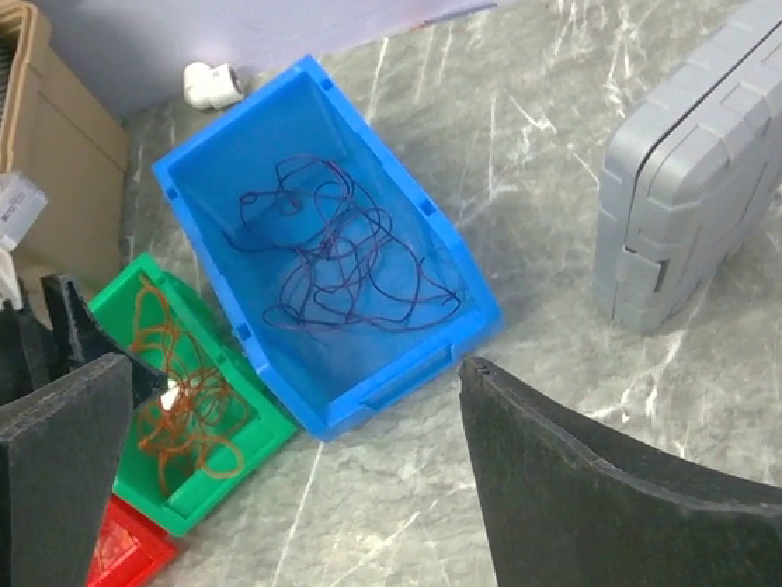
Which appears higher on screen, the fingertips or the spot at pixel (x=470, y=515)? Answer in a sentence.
The fingertips are higher in the picture.
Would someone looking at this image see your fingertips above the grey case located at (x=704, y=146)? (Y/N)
N.
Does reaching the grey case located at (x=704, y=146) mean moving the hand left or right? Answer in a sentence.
To center on the grey case, the arm must translate right.
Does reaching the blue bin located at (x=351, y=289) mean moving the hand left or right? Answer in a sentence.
To center on the blue bin, the arm must translate right.
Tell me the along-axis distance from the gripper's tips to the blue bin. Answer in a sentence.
The approach-axis offset between the TCP and the blue bin is 242 mm.
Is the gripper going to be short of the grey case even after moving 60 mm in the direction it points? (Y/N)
Y.
